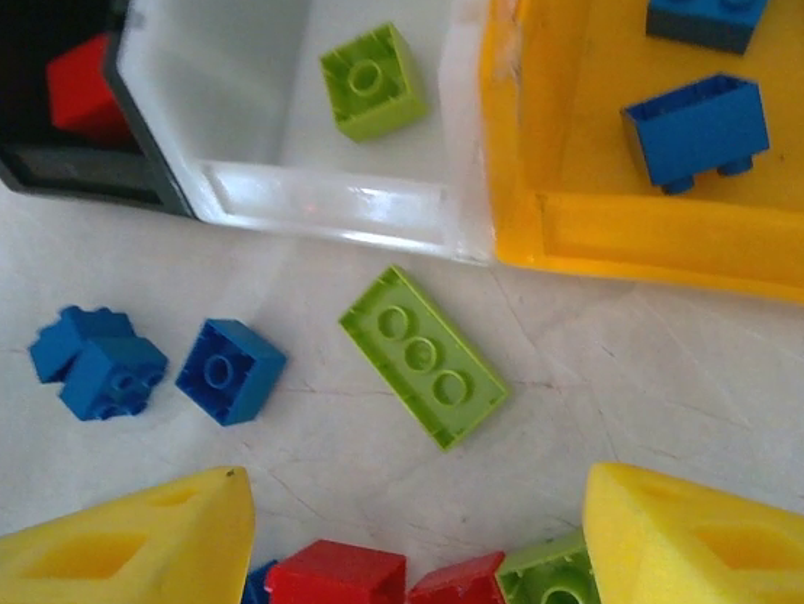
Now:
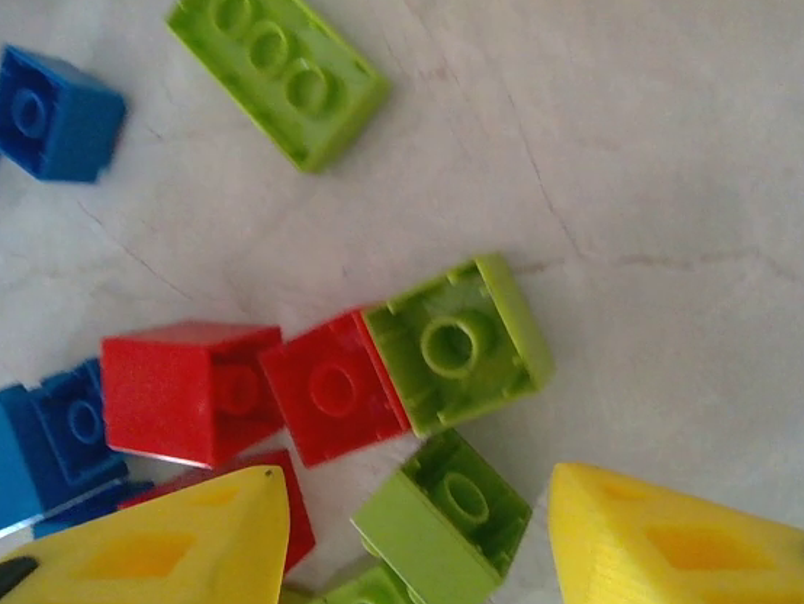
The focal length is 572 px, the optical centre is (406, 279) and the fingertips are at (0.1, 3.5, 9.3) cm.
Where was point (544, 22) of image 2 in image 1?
[626, 362]
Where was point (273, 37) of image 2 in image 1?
[423, 343]
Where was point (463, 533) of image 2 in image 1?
out of view
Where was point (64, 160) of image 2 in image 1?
[242, 410]
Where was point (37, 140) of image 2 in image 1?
[221, 391]
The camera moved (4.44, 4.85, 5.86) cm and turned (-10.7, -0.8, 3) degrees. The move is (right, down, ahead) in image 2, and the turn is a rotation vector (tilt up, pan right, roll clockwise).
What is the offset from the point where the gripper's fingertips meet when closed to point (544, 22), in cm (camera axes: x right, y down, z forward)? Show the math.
Match in image 1: (626, 362)
Lens distortion: small
Corrected for the turn = (626, 362) rotated by (10.7, 0.8, -3) degrees = (635, 243)
Disparity in y = 243 - 22 = 221 px
Pixels from centre = 243 - 279 = -36 px
Depth = (focal length * move down - pixels from centre * move ahead) / disparity = (572 * 4.85 - (-36) * 5.86) / 221 = (2774.2 - (-210.96)) / 221 = 2985.16 / 221 = 13.5 cm
Right of the camera = (x - centre x) * depth / focal length = (544 - 406) * 13.5 / 572 = 3.3 cm
Down from the camera = (y - centre y) * depth / focal length = (22 - 279) * 13.5 / 572 = -6.1 cm
Offset = (right, down, depth) - fingertips = (3.3, -6.1, 13.5) - (0.1, 3.5, 9.3) = (3.2, -9.6, 4.2) cm
Between the fingers? no
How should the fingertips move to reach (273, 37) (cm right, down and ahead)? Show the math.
Match in image 1: (423, 343)
Lens distortion: small
Corrected for the turn = (423, 343) rotated by (10.7, 0.8, -3) degrees = (431, 235)
Disparity in y = 235 - 37 = 198 px
Pixels from centre = 235 - 279 = -44 px
Depth = (focal length * move down - pixels from centre * move ahead) / disparity = (572 * 4.85 - (-44) * 5.86) / 198 = (2774.2 - (-257.84)) / 198 = 3032.04 / 198 = 15.3 cm
Right of the camera = (x - centre x) * depth / focal length = (273 - 406) * 15.3 / 572 = -3.6 cm
Down from the camera = (y - centre y) * depth / focal length = (37 - 279) * 15.3 / 572 = -6.5 cm
Offset = (right, down, depth) - fingertips = (-3.6, -6.5, 15.3) - (0.1, 3.5, 9.3) = (-3.7, -10.0, 6.0) cm
Between the fingers? no
